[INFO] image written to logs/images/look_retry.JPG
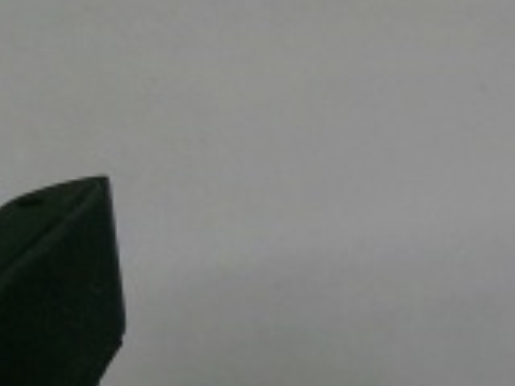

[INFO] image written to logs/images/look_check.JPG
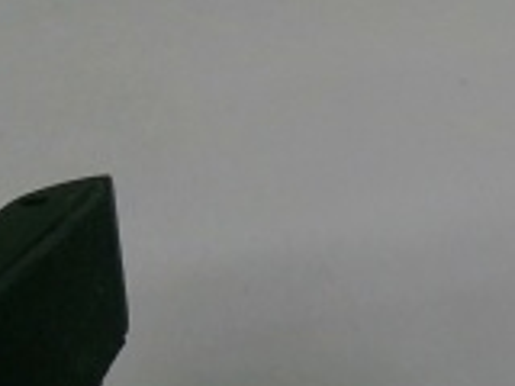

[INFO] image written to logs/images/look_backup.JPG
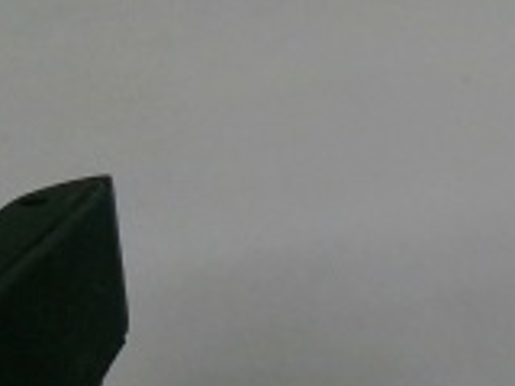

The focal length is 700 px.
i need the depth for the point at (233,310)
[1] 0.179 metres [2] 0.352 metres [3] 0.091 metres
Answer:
[1] 0.179 metres
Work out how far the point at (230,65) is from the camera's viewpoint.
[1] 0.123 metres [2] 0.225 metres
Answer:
[2] 0.225 metres
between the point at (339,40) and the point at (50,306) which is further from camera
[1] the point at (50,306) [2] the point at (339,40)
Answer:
[2] the point at (339,40)
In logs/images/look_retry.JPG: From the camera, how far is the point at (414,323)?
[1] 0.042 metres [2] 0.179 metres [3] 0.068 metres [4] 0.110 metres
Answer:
[2] 0.179 metres
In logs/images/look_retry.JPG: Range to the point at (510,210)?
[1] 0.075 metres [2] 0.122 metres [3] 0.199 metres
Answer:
[3] 0.199 metres
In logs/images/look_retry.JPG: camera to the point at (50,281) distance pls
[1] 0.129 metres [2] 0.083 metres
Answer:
[2] 0.083 metres
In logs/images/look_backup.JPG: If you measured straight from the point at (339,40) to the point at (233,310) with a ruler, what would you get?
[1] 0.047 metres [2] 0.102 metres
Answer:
[2] 0.102 metres
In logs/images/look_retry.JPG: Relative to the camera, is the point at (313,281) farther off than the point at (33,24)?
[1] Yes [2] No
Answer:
[2] No
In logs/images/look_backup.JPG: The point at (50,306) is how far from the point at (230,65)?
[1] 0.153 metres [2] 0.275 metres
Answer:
[1] 0.153 metres
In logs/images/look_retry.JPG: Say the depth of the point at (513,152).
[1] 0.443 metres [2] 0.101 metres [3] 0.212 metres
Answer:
[3] 0.212 metres
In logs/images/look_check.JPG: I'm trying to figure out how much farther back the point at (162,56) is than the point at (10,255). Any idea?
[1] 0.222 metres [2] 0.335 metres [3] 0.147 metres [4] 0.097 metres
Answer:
[3] 0.147 metres
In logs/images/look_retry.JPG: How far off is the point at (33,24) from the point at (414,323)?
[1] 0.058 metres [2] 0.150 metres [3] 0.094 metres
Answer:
[2] 0.150 metres
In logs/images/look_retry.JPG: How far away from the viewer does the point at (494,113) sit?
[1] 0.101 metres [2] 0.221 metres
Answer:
[2] 0.221 metres
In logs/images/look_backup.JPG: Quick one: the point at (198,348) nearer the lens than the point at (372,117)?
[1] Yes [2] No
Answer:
[1] Yes
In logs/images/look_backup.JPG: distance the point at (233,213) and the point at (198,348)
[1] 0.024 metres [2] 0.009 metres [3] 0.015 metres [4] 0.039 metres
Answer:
[4] 0.039 metres
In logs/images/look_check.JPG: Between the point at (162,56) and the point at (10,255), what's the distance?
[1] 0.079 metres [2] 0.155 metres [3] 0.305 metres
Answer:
[2] 0.155 metres
